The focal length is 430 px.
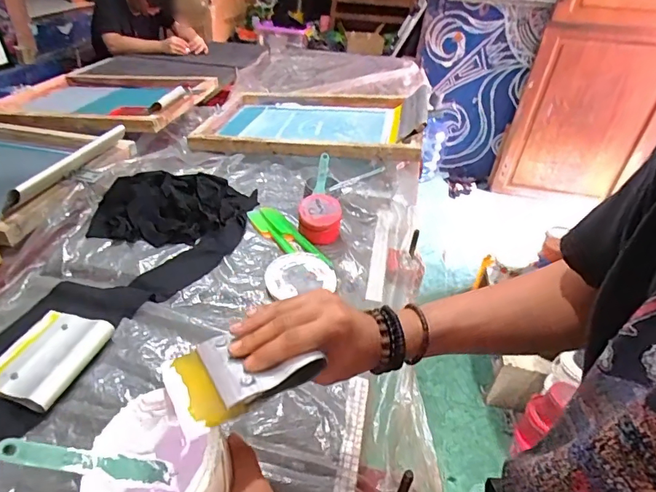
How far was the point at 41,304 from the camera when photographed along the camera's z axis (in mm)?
721

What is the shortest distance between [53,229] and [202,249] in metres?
0.33

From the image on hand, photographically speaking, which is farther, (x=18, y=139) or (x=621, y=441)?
(x=18, y=139)

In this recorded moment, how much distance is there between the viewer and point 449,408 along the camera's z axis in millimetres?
1672

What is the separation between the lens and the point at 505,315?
1.426 ft

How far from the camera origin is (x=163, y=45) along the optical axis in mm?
2314

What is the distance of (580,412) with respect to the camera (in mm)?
304

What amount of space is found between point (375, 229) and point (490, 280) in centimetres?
115.4

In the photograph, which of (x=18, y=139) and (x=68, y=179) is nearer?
(x=68, y=179)

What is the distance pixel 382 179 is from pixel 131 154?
0.72m

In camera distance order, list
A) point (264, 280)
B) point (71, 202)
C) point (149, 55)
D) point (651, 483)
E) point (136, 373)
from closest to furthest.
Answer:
point (651, 483) < point (136, 373) < point (264, 280) < point (71, 202) < point (149, 55)

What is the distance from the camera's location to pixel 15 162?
1.30 m

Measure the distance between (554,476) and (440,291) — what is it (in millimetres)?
2076

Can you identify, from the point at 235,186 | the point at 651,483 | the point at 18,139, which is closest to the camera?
the point at 651,483

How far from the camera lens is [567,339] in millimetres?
436

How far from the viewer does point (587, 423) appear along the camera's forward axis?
294 mm

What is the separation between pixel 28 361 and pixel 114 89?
1.46 m

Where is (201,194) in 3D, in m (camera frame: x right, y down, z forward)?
(-0.291, -0.118, 0.967)

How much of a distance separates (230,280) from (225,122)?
910 mm

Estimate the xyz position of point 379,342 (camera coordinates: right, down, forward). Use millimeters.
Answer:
(49, 95, 428)

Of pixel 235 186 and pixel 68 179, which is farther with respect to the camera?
pixel 235 186

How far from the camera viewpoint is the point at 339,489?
0.52m

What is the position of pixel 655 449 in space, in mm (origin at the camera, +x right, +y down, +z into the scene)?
(149, 93, 213)
